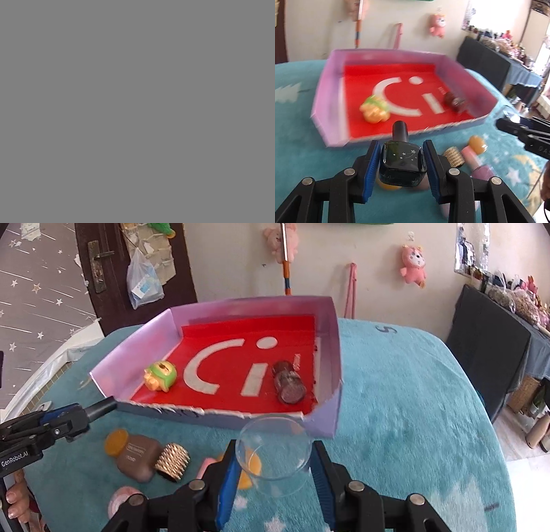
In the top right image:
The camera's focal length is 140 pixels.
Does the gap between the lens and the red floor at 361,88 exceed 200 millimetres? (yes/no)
Yes.
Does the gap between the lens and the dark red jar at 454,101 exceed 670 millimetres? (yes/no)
No.
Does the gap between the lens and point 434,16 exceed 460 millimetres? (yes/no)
Yes.
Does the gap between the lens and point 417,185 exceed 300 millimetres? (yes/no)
No.
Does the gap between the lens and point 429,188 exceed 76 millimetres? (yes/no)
Yes.
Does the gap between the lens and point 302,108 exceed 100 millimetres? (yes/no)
Yes.
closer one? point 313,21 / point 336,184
Point 336,184.
